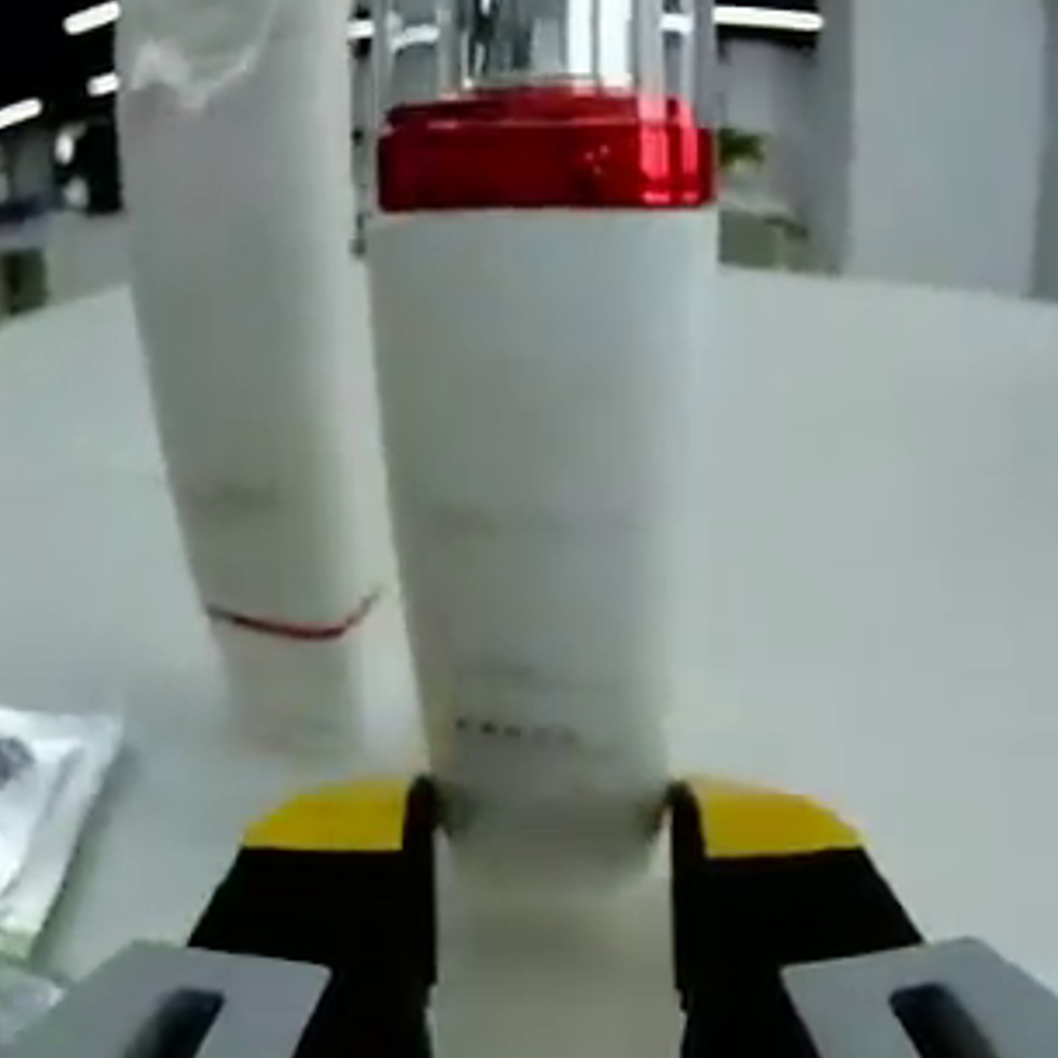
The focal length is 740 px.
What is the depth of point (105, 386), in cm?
47.5
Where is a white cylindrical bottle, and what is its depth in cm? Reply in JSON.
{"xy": [542, 216], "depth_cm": 6.9}
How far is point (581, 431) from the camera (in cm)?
7.8
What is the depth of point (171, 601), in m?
0.23
